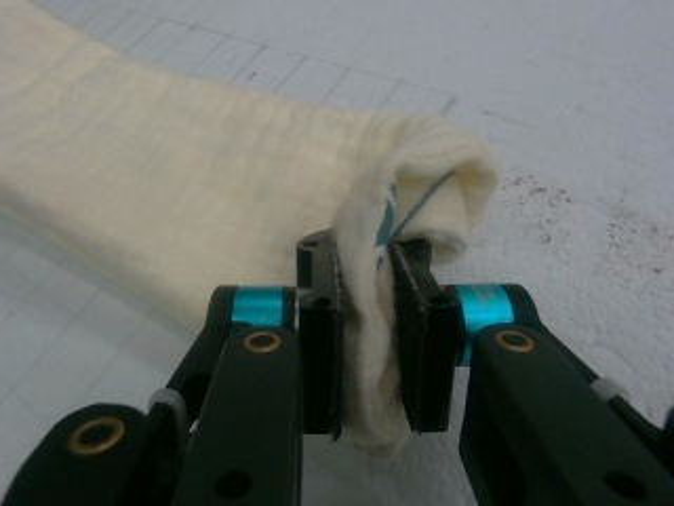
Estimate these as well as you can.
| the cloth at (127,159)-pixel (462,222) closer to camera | Pixel (462,222) |
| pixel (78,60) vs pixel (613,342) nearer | Pixel (613,342) |
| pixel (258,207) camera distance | 119 mm |
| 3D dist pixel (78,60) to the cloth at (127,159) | 65 mm |
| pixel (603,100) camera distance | 139 mm |
